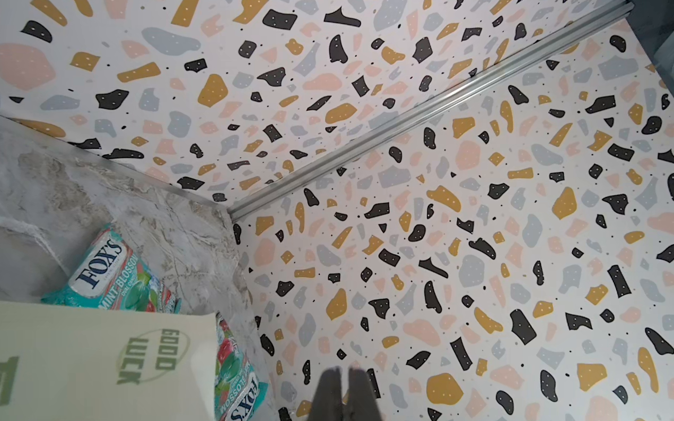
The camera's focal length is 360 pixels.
The distance between the camera and the surface at 515,348 comes out to 675 mm.
From where the picture was taken, the surface at 228,92 is about 543 mm away.
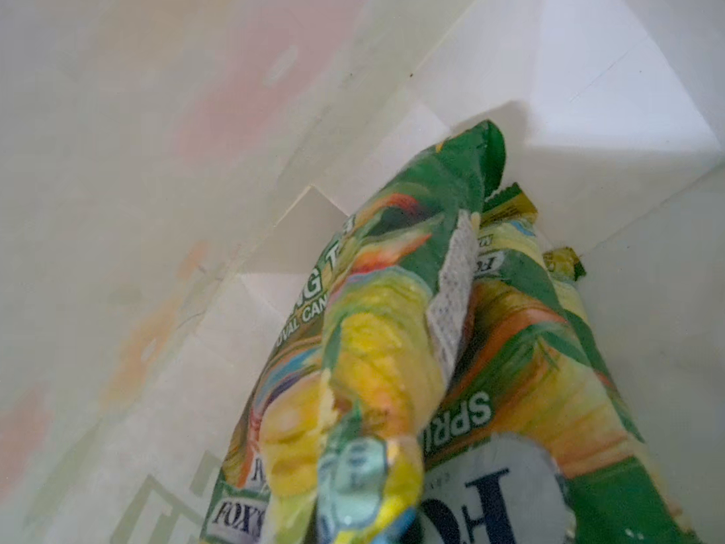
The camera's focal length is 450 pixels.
The distance between the camera and the surface at 423,319 comes out to 97 mm.
From where the picture was taken, the surface at 416,319 is about 95 mm away.
